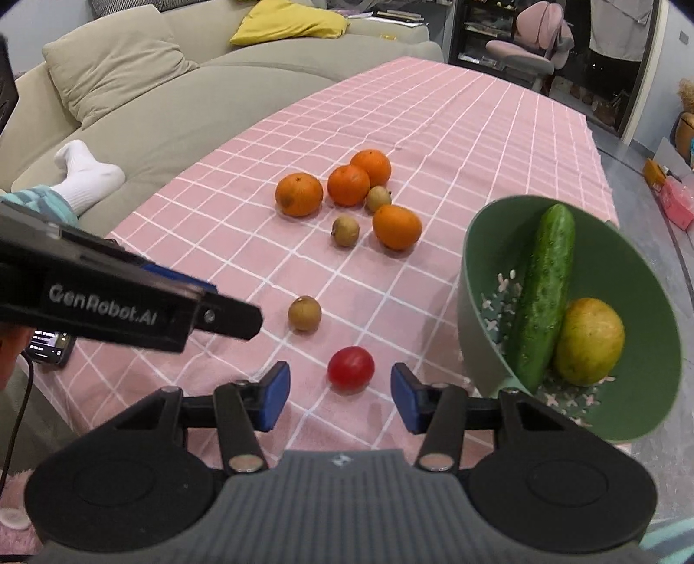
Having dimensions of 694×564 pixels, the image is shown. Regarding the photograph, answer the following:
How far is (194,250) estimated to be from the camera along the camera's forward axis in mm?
289

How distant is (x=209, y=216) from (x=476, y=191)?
30.4 centimetres

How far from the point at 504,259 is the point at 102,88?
97.5cm

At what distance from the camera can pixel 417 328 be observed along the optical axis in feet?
0.787

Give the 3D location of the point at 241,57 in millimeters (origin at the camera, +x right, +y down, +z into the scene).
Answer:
(-327, -755, 809)

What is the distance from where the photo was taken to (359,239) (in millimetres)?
296

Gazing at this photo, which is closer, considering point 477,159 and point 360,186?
point 360,186

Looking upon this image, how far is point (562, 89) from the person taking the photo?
244.6 cm

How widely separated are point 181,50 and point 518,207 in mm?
1209

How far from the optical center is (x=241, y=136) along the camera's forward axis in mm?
440

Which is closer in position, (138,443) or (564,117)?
(138,443)

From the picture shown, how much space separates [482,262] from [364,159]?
0.562ft

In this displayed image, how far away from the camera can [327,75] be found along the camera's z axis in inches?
27.54

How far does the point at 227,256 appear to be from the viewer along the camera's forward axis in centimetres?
28.3

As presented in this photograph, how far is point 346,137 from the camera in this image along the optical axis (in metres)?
0.425

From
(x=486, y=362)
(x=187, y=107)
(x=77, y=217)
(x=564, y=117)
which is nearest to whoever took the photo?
(x=486, y=362)

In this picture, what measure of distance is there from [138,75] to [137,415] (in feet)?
3.190

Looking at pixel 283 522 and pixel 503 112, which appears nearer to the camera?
pixel 283 522

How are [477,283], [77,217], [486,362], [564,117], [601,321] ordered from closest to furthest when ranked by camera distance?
1. [486,362]
2. [601,321]
3. [477,283]
4. [77,217]
5. [564,117]

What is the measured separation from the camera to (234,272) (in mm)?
272

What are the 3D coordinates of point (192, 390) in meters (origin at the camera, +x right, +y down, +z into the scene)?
(-0.106, 0.069, 0.205)

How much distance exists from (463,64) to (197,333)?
2.776 meters

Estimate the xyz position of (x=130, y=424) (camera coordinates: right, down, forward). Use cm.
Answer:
(-5.5, 3.4, 6.6)
